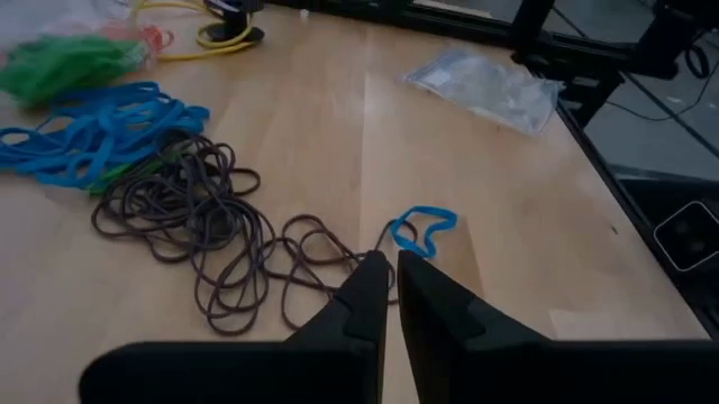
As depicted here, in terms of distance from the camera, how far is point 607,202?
33.9 cm

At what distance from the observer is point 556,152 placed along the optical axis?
387mm

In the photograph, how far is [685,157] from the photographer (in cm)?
201.5

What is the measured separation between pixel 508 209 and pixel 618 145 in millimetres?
2151

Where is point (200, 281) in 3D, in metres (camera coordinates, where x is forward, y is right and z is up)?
(0.212, -0.095, -0.045)

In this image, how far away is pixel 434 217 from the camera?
28.5 cm

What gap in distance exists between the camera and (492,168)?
345 mm

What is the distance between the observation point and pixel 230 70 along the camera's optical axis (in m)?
0.391

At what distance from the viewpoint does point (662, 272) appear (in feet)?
0.937

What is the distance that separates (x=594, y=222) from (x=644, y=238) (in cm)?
4.3

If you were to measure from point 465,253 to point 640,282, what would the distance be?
14.0 centimetres

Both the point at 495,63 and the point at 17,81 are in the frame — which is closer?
the point at 17,81

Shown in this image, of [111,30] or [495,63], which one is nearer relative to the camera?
[111,30]

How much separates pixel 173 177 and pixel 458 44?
486 millimetres

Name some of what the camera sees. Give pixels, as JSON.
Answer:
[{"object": "dark bands", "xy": [192, 213]}, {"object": "single blue band", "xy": [421, 229]}]

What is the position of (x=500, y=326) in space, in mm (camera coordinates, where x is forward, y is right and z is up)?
(63, 24, -21)

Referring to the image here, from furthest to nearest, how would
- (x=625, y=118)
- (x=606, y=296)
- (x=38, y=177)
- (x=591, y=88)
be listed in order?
(x=625, y=118) > (x=591, y=88) > (x=606, y=296) > (x=38, y=177)

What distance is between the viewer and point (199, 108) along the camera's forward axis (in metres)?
0.322
